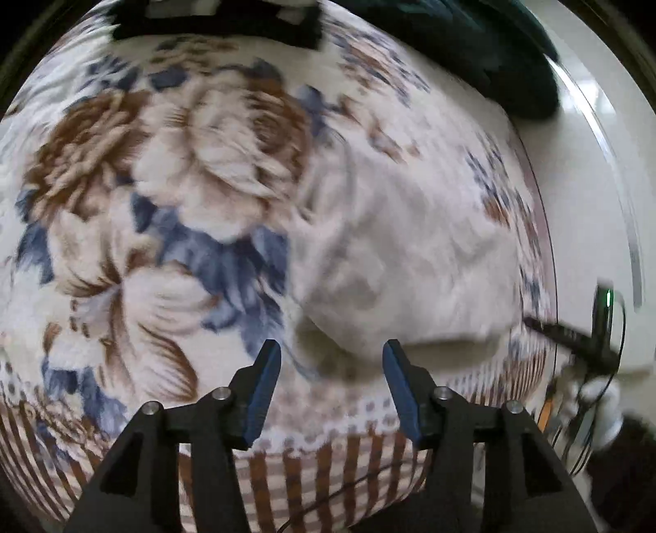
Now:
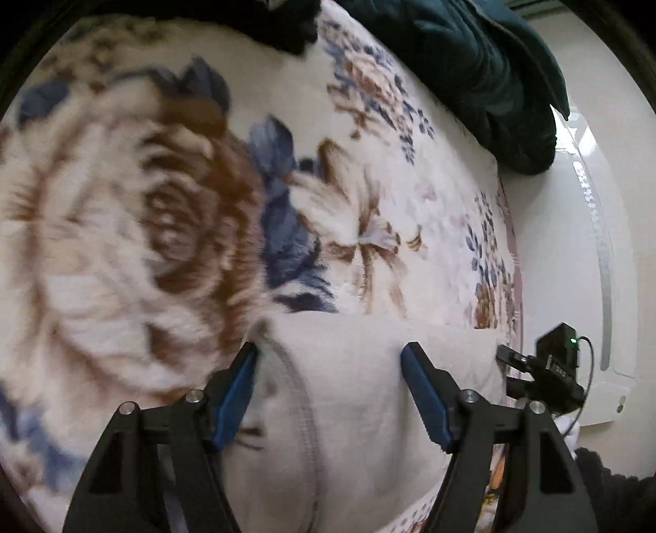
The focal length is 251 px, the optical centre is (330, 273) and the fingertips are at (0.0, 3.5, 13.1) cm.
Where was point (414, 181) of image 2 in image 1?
[409, 116]
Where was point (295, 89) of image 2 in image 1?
[318, 69]
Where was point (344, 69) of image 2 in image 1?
[349, 53]
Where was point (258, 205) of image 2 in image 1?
[308, 124]
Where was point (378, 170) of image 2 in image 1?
[380, 110]
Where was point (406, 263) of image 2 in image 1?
[405, 159]
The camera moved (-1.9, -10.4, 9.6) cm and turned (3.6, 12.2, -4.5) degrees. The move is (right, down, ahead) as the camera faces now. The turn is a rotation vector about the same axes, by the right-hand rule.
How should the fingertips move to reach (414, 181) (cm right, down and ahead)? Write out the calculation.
Same point in image 1: (409, 116)
Lens distortion: too large to triangulate
Depth ~ 22.1 cm
Right of the camera ~ 8.1 cm
Down from the camera ~ -8.9 cm
From the fingertips = (right, down, depth) - fingertips = (8.1, -8.9, 22.1) - (0.0, 3.5, 13.1) = (8.1, -12.4, 9.0) cm
Is that point where the fingertips would close? no
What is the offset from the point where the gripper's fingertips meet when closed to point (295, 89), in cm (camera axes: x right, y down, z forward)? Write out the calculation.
Same point in image 1: (318, 69)
Lens distortion: too large to triangulate
Depth ~ 15.0 cm
Right of the camera ~ -2.6 cm
Down from the camera ~ -13.8 cm
From the fingertips = (right, down, depth) - fingertips = (-2.6, -13.8, 15.0) - (0.0, 3.5, 13.1) = (-2.6, -17.3, 1.9) cm
Is that point where the fingertips would close? no
